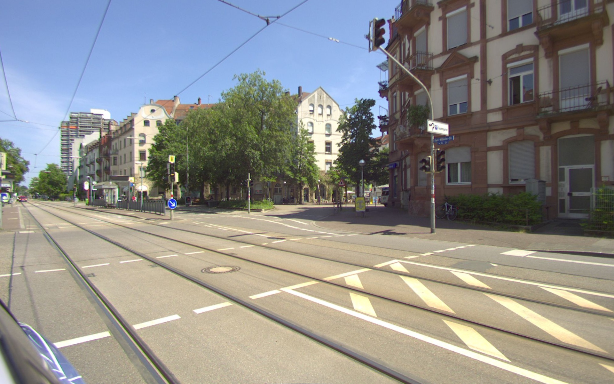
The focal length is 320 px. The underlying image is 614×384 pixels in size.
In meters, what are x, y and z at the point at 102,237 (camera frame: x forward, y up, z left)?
(12.02, -1.72, 7.51)

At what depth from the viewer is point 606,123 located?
12.5 m

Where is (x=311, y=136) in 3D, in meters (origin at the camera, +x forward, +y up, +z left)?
(57.82, 9.50, -1.79)

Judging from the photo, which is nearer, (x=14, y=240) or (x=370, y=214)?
(x=14, y=240)

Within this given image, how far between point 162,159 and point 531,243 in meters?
45.9

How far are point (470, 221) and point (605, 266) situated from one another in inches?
324

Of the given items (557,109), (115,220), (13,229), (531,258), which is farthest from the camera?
(115,220)

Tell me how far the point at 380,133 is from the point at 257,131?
12601mm

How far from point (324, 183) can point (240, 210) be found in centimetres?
2982

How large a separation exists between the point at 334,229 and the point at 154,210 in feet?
51.3

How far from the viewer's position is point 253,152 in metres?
28.6

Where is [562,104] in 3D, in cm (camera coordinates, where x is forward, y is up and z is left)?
(1433, 378, -1170)

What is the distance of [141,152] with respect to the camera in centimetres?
6605

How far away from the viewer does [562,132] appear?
46.3ft

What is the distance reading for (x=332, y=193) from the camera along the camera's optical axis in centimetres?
6339

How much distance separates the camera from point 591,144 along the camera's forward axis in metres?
13.6

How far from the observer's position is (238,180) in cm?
3658

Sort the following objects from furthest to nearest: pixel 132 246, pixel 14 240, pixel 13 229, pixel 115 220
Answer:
pixel 115 220
pixel 13 229
pixel 14 240
pixel 132 246

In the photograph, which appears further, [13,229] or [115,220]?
[115,220]

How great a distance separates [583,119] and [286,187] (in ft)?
137

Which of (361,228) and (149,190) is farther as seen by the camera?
(149,190)

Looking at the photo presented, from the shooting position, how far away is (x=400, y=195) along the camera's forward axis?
27231 millimetres

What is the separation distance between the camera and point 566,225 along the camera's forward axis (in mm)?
12962
